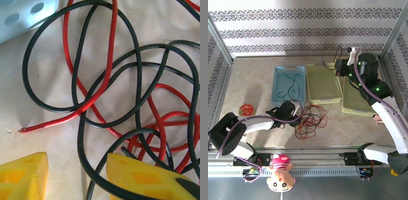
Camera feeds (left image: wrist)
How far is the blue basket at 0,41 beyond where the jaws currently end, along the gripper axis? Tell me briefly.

Around 33 mm to go.

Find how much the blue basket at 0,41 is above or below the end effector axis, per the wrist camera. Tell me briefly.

Around 61 mm up, I think.

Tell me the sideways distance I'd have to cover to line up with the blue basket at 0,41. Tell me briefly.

Roughly 46 mm left.

